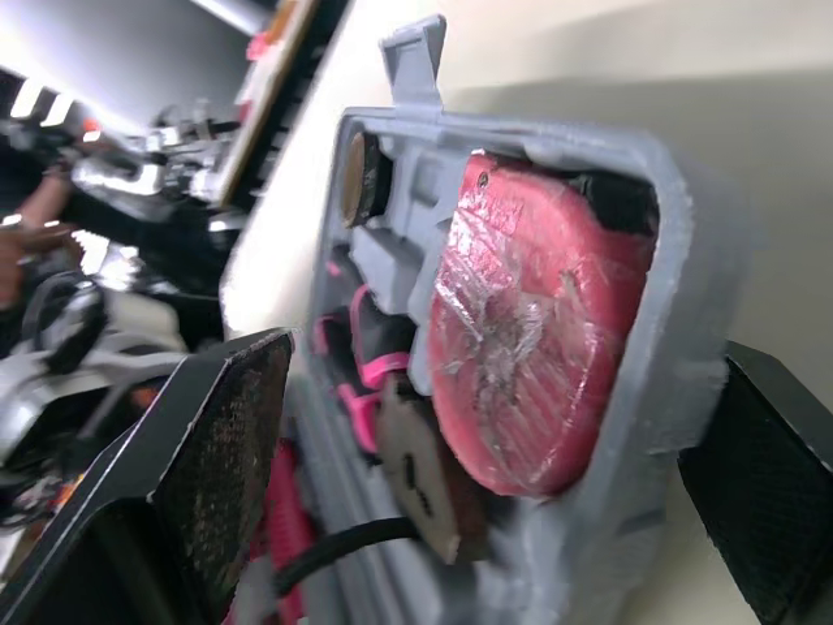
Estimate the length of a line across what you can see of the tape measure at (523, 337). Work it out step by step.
Physical size ≈ 5.5 cm
Endpoints: (483, 484), (567, 181)
Size in the image = √((567 − 483)² + (484 − 181)²) = 314 px
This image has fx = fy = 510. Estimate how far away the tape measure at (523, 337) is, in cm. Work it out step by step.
Distance = focal length × physical size / size in the image = 510 × 5.5 / 314 = 8.9 cm
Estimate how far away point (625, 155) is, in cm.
7.0
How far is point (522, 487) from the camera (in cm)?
8.2
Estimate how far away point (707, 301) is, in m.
0.06
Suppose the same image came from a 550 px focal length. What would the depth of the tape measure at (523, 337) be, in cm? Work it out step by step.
Distance = focal length × physical size / size in the image = 550 × 5.5 / 314 = 9.6 cm
